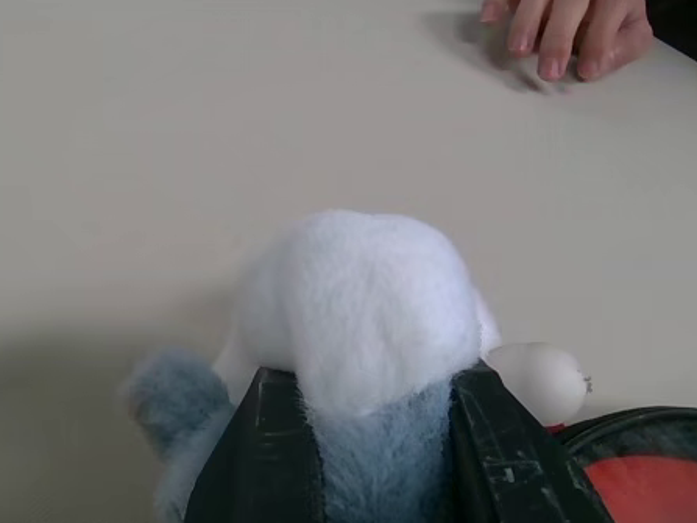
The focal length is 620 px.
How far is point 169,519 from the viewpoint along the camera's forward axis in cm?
8.0

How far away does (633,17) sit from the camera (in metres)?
0.379

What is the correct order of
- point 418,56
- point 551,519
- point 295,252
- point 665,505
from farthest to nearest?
point 418,56, point 665,505, point 295,252, point 551,519

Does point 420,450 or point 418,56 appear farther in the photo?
point 418,56

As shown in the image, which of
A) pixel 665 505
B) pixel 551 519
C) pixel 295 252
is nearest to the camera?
pixel 551 519

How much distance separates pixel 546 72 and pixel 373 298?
0.314m

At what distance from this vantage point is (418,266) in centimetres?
8.0

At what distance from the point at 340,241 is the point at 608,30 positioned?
0.333 m

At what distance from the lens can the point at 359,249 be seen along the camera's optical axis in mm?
80

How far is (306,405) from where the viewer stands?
2.84 inches

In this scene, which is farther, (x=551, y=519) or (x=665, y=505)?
(x=665, y=505)

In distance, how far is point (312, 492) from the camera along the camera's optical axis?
6.0 cm

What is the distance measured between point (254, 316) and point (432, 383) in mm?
27

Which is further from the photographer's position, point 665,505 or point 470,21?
point 470,21

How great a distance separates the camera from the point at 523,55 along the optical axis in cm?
36.2

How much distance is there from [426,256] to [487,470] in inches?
1.15

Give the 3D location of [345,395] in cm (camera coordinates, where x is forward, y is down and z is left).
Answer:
(7.1, 1.6, 0.0)

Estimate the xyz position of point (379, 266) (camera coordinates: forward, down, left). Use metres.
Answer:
(0.078, 0.001, -0.004)

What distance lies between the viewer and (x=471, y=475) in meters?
0.064

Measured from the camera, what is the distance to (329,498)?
0.069 m

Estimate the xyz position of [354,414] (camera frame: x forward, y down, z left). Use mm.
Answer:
(71, 18, -1)

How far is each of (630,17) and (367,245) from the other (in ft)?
1.191
